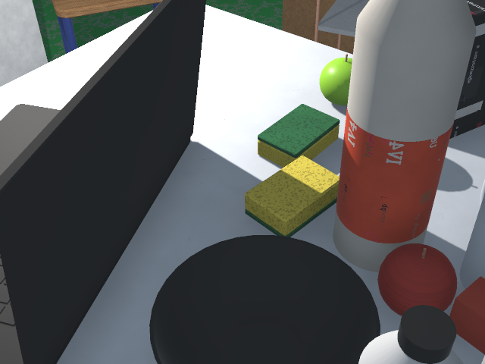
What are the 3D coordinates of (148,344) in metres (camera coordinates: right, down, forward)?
(-0.081, 0.139, 0.524)

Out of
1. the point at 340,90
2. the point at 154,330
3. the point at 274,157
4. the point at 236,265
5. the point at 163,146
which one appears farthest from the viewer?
the point at 340,90

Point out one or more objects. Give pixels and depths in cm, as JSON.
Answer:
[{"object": "sponge", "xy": [292, 196], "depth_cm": 62.0}]

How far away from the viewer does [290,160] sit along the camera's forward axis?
0.684m

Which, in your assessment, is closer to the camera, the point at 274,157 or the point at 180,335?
the point at 180,335

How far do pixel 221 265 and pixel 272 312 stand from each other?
0.062 metres

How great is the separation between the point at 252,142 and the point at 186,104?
4.29 inches

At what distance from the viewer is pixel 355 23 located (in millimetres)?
1731

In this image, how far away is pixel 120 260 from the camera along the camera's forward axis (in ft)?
1.963

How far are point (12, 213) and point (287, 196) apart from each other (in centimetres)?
31.9

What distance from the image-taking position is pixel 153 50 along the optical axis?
0.512 metres

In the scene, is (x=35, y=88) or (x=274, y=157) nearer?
(x=274, y=157)

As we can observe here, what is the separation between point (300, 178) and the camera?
25.26 inches

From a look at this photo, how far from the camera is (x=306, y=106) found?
2.443ft

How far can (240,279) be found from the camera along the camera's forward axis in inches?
21.79

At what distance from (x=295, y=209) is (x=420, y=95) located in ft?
0.644

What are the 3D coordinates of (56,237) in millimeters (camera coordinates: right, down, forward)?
(-131, 39, 431)

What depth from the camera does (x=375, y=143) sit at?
49.0cm
